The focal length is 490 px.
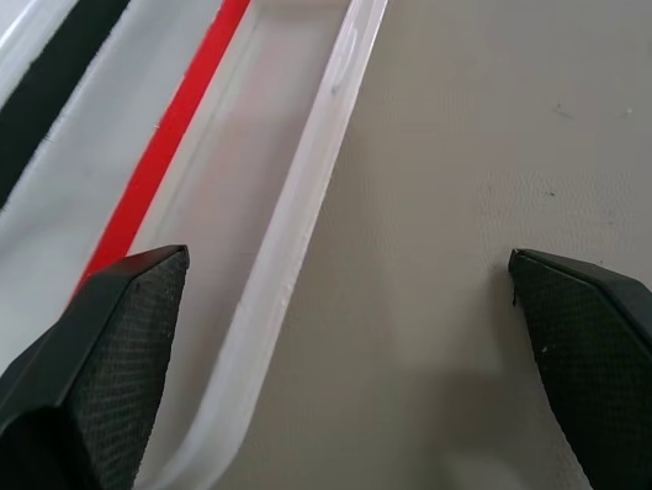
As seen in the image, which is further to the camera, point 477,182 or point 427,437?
point 477,182

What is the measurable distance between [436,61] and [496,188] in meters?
0.041

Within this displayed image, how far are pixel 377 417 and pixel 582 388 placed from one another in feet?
0.117

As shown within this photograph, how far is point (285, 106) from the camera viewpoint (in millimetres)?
129

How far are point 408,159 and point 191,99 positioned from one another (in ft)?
0.196

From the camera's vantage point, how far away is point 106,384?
62 mm

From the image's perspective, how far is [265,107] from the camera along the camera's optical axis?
0.130m

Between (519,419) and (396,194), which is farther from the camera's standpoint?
(396,194)

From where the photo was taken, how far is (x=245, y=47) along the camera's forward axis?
5.59 inches

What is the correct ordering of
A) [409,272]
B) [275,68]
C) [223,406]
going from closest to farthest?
[223,406] → [409,272] → [275,68]

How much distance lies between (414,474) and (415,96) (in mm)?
88

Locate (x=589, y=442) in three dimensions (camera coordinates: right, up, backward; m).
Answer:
(0.040, -0.030, -0.074)

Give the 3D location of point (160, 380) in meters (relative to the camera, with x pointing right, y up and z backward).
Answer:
(-0.027, -0.022, -0.080)

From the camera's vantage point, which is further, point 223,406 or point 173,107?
point 173,107

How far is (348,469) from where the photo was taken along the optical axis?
8.8 centimetres

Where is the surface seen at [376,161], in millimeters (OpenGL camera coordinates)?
(12, 20, -118)

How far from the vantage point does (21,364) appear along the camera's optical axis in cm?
6.0

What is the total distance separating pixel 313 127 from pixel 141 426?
0.217 ft

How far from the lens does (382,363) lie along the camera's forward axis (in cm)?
9.7

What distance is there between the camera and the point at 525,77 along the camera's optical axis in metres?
0.124

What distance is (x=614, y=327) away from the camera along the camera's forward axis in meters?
0.069

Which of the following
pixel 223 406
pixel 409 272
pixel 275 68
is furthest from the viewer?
pixel 275 68

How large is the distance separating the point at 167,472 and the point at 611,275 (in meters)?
0.078
